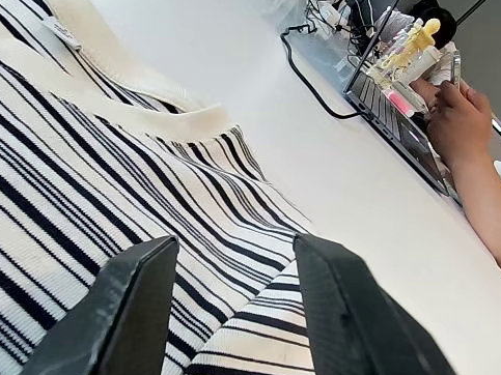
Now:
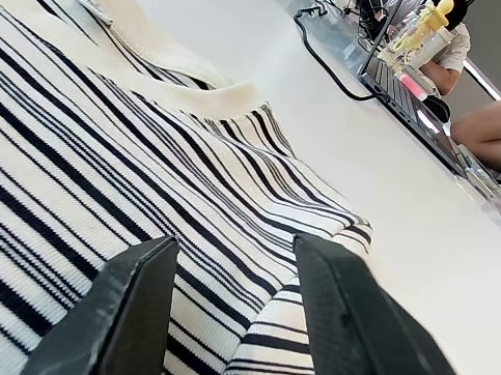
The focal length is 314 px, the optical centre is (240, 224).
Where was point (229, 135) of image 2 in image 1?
[197, 157]
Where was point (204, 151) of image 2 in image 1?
[167, 175]
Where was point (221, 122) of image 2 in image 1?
[189, 145]
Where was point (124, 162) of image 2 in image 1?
[77, 188]
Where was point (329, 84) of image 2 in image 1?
[312, 103]
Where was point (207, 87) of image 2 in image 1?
[177, 111]
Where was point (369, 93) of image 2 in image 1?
[353, 111]
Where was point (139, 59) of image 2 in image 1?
[108, 82]
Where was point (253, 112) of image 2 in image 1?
[222, 135]
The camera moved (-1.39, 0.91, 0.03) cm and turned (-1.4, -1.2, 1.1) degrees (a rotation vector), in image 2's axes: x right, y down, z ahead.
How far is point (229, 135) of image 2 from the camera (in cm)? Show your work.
In image 1: (197, 157)
Lens distortion: small
Corrected for the turn = (197, 157) rotated by (1.4, 1.2, -1.1) degrees = (202, 150)
Shift in x = 202 − 229 = -27 px
Pixels from centre = 202 − 240 = -38 px
Depth = (focal length × move right − pixels from centre × move ahead) / shift = (314 × (-1.39) − (-38) × 0.03) / (-27) = (-436.46 − (-1.14)) / (-27) = -435.32 / (-27) = 16.1 cm
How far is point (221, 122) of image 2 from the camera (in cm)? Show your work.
In image 1: (189, 145)
Lens distortion: small
Corrected for the turn = (189, 145) rotated by (1.4, 1.2, -1.1) degrees = (194, 138)
Shift in x = 194 − 221 = -27 px
Pixels from centre = 194 − 240 = -46 px
Depth = (focal length × move right − pixels from centre × move ahead) / shift = (314 × (-1.39) − (-46) × 0.03) / (-27) = (-436.46 − (-1.38)) / (-27) = -435.08 / (-27) = 16.1 cm
